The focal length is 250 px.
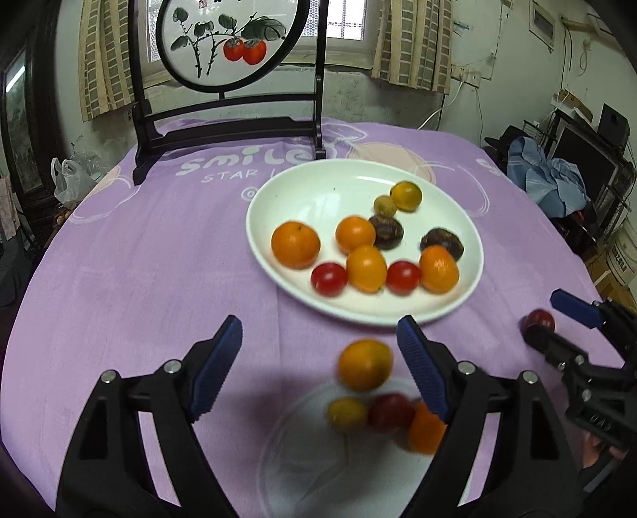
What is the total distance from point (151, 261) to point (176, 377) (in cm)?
21.2

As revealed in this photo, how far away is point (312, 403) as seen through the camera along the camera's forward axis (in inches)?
5.92

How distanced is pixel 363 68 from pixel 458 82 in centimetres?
48.3

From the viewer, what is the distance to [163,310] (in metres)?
0.188

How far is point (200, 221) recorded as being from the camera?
270 mm

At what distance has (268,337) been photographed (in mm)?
183

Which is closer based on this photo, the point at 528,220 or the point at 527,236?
the point at 527,236

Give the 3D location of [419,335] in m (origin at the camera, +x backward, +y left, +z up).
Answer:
(-0.095, -0.044, -0.035)

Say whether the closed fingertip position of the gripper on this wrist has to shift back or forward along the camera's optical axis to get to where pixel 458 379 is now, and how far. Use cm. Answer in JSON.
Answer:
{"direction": "back", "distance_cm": 6.3}

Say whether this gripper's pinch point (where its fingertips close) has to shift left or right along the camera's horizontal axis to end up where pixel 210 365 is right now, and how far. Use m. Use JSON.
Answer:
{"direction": "left", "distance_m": 0.039}

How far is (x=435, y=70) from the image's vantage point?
667mm

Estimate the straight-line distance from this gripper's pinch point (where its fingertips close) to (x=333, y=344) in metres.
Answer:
0.065

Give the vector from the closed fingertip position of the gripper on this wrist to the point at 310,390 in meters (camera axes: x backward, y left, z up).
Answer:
(-0.026, 0.006, -0.064)

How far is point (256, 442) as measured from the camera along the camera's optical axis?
12.6 cm

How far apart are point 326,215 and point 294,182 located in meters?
0.063

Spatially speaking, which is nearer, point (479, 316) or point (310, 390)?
point (310, 390)

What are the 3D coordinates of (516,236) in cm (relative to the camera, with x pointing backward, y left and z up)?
(-28.1, -30.0, 2.5)

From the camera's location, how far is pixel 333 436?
134mm

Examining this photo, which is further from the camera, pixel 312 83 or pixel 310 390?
pixel 312 83

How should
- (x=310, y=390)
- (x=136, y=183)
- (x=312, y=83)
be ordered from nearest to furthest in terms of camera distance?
(x=310, y=390) < (x=136, y=183) < (x=312, y=83)

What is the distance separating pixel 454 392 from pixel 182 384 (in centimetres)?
9.2

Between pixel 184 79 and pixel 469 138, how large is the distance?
4.262 feet

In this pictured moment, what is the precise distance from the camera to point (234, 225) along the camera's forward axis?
0.266 metres

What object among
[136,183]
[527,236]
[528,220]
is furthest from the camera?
[136,183]

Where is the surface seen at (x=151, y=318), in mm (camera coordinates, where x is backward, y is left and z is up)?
(-180, 152, -60)

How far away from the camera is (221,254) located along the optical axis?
23.8cm

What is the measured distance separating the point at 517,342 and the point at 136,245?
1.444 ft
